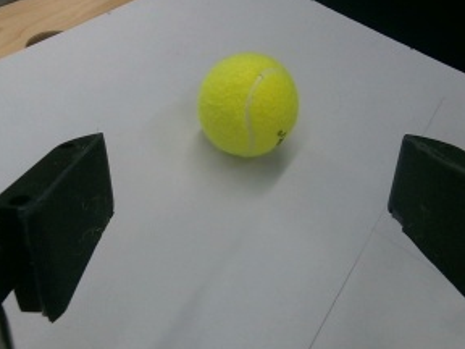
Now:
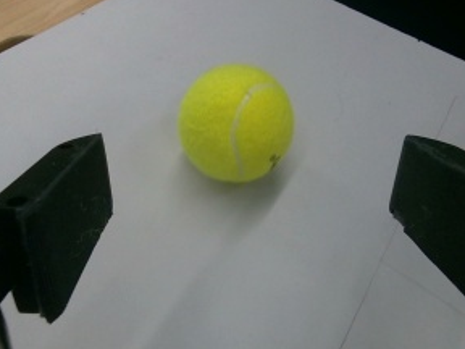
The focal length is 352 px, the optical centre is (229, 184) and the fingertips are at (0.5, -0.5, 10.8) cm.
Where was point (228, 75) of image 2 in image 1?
[243, 59]
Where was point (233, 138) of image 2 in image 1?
[246, 112]
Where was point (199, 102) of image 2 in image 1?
[217, 82]
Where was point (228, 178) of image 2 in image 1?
[240, 152]
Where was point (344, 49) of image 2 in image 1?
[344, 53]
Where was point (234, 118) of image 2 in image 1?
[248, 95]
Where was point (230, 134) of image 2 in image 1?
[244, 109]
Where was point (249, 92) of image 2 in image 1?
[261, 74]
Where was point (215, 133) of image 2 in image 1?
[231, 107]
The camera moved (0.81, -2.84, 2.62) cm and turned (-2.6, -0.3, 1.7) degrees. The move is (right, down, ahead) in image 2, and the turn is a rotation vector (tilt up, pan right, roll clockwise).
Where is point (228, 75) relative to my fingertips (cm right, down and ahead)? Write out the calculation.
Same point in image 1: (243, 59)
Lens distortion: small
Without the rotation = (243, 59) rotated by (2.6, 0.3, -1.7) degrees = (241, 40)
Shift in y = 40 - 75 = -35 px
Pixels from centre = 40 - 184 = -144 px
Depth = (focal length * move down - pixels from centre * move ahead) / shift = (352 * (-2.84) - (-144) * 2.62) / (-35) = (-999.68 - (-377.28)) / (-35) = -622.4 / (-35) = 17.8 cm
Right of the camera = (x - centre x) * depth / focal length = (228 - 229) * 17.8 / 352 = -0.1 cm
Down from the camera = (y - centre y) * depth / focal length = (75 - 184) * 17.8 / 352 = -5.5 cm
From the fingertips = (right, down, depth) - fingertips = (-0.1, -5.5, 17.8) - (0.5, -0.5, 10.8) = (-0.6, -5.0, 7.0) cm
Between the fingers? no
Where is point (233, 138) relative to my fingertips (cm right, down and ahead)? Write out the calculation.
Same point in image 1: (246, 112)
Lens distortion: small
Without the rotation = (246, 112) rotated by (2.6, 0.3, -1.7) degrees = (246, 95)
Shift in y = 95 - 138 = -43 px
Pixels from centre = 95 - 184 = -89 px
Depth = (focal length * move down - pixels from centre * move ahead) / shift = (352 * (-2.84) - (-89) * 2.62) / (-43) = (-999.68 - (-233.18)) / (-43) = -766.5 / (-43) = 17.8 cm
Right of the camera = (x - centre x) * depth / focal length = (233 - 229) * 17.8 / 352 = 0.2 cm
Down from the camera = (y - centre y) * depth / focal length = (138 - 184) * 17.8 / 352 = -2.3 cm
From the fingertips = (right, down, depth) - fingertips = (0.2, -2.3, 17.8) - (0.5, -0.5, 10.8) = (-0.3, -1.8, 7.0) cm
Between the fingers? no
